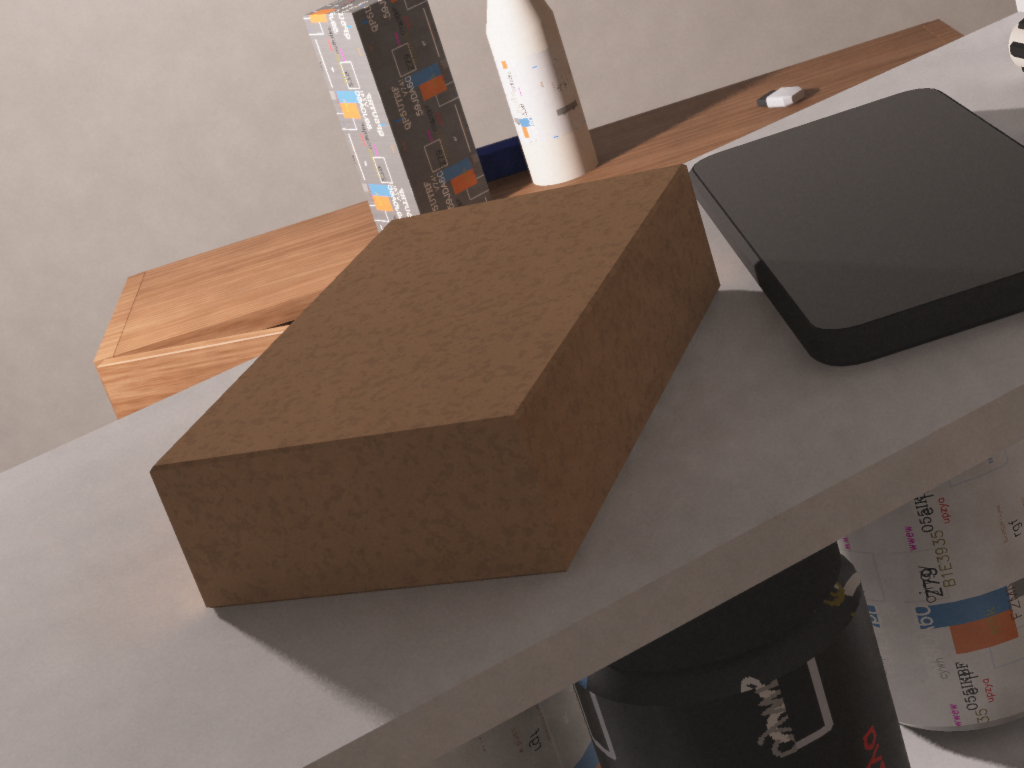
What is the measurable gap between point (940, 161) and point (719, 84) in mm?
2396

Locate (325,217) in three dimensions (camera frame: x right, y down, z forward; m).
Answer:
(-0.175, -0.156, 1.767)

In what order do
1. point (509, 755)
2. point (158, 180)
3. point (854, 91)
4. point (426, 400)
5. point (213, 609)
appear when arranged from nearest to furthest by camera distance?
point (426, 400) < point (213, 609) < point (509, 755) < point (854, 91) < point (158, 180)

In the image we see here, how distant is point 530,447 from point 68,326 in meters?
2.641

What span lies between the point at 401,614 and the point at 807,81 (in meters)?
1.411

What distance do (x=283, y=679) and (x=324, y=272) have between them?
4.217 ft

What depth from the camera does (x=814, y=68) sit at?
1722mm

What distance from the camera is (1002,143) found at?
452mm

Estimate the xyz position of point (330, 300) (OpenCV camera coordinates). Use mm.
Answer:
(-40, -19, 419)

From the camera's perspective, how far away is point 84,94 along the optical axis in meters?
2.754

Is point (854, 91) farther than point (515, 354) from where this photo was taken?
Yes

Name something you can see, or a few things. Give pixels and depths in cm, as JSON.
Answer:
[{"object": "phone", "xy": [876, 223], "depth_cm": 42.8}]

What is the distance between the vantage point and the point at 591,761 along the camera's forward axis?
0.470m

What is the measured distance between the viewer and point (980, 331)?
0.379m

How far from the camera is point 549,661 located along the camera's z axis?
12.64 inches

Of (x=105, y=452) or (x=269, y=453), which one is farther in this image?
(x=105, y=452)

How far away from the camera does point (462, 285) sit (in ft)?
1.313

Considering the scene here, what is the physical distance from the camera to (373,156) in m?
1.605
